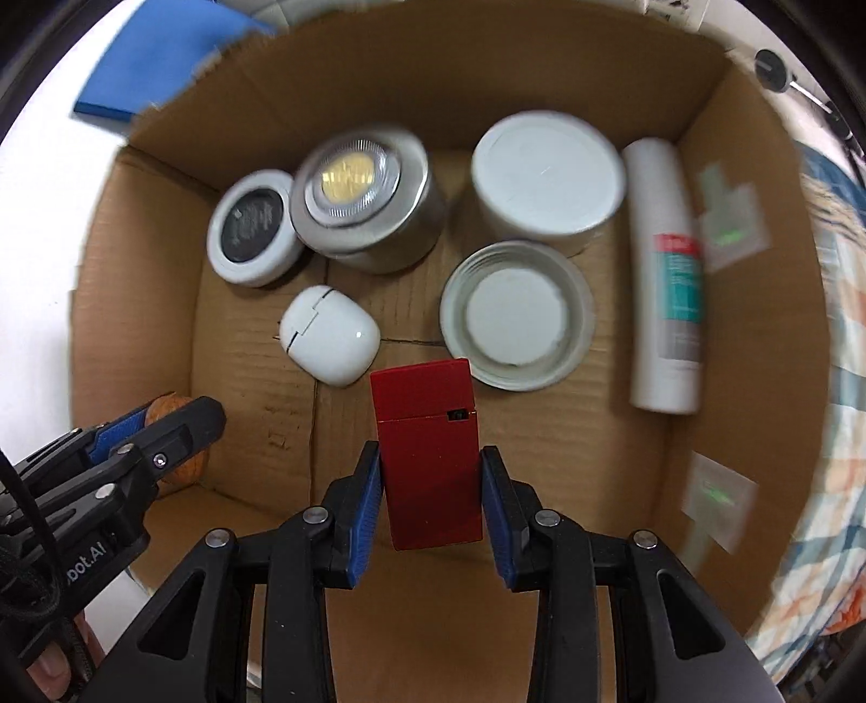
Prompt: Using the red case located at (x=425, y=404) as the origin, is the metal tin located at (x=365, y=203) up or down along the image's vertical axis?
Response: up

Prompt: Can you confirm whether the red case located at (x=425, y=404) is narrower than 50 millimeters? Yes or no?
Response: yes

